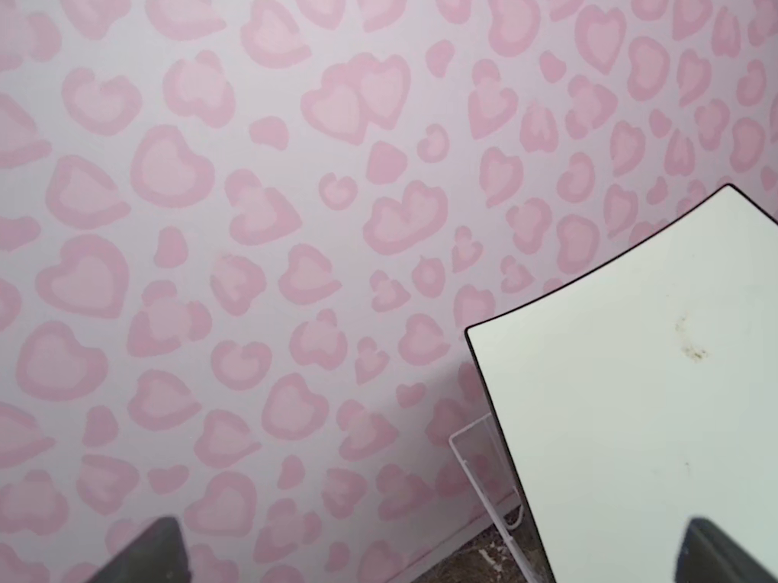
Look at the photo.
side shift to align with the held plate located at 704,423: 15.1 centimeters to the right
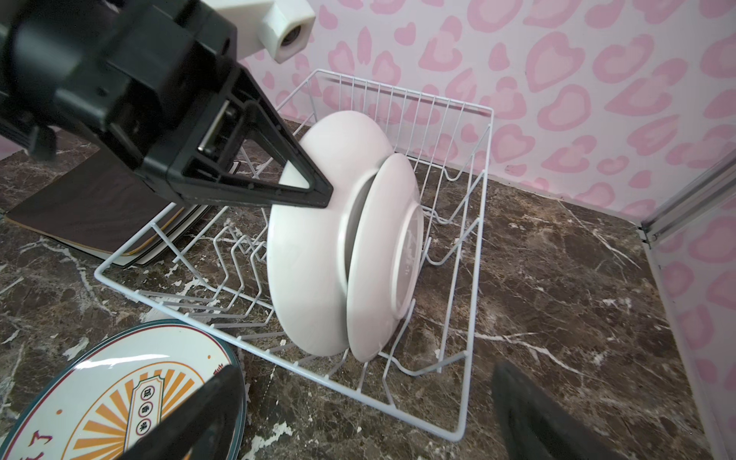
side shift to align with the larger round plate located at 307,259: 3.5 centimeters to the left
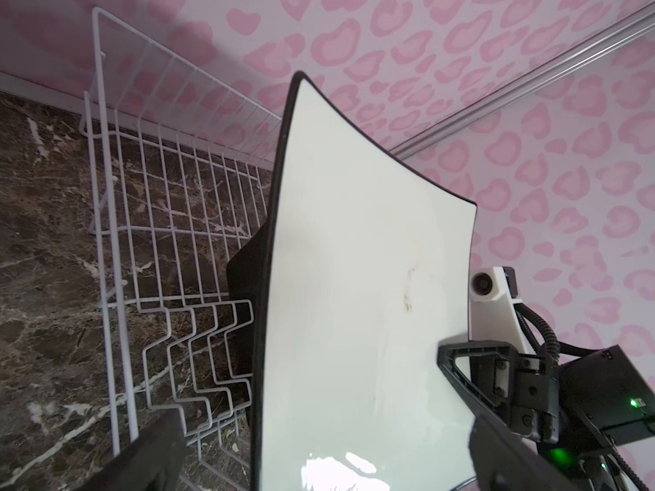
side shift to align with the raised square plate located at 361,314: 2.3 centimeters to the right
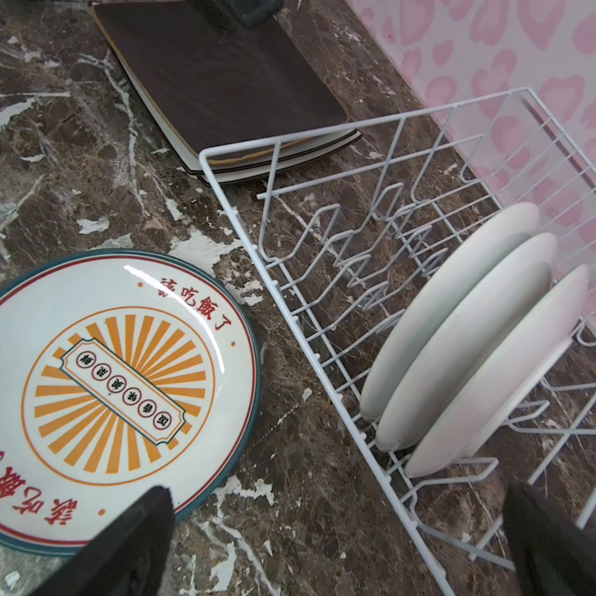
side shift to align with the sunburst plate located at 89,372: 18.0 centimeters to the left
